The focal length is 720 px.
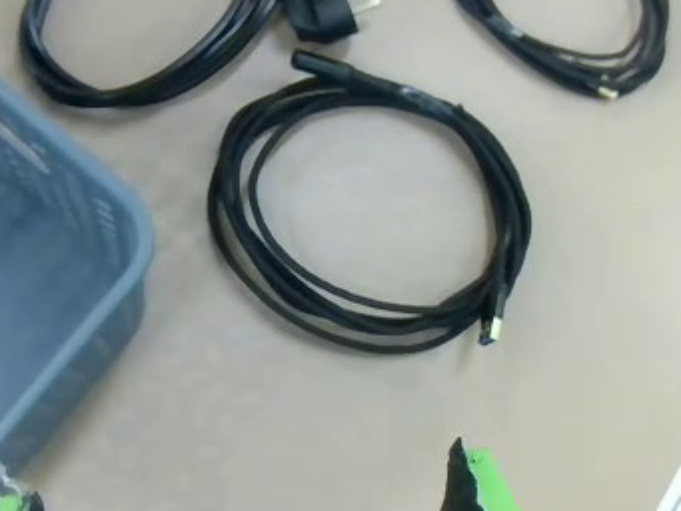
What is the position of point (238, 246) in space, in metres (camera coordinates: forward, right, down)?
(0.374, -0.053, -0.005)

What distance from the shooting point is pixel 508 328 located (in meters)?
0.394

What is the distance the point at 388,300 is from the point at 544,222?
10.7 cm

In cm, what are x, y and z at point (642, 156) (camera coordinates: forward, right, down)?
(43.8, 19.5, -6.5)

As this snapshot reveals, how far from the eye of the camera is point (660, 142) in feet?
1.457

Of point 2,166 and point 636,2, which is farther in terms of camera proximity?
point 636,2

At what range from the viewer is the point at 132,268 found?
240mm

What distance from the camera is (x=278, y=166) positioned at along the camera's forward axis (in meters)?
0.391

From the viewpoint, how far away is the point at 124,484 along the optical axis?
0.338 meters

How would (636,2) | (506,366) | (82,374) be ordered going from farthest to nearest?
(636,2), (506,366), (82,374)

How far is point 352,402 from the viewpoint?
14.50 inches

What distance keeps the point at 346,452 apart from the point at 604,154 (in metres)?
0.241

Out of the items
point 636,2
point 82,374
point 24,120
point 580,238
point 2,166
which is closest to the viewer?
point 24,120

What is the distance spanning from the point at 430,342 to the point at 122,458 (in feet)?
0.555

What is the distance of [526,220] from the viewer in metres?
0.396

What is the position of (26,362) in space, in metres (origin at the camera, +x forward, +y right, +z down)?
(0.339, -0.158, 0.053)

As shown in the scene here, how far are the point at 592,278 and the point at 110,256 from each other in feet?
0.886

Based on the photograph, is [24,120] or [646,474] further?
[646,474]

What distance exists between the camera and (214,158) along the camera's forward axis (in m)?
0.386

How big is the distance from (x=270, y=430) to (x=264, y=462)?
0.017 meters

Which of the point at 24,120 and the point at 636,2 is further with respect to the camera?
the point at 636,2

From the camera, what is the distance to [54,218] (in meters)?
0.358
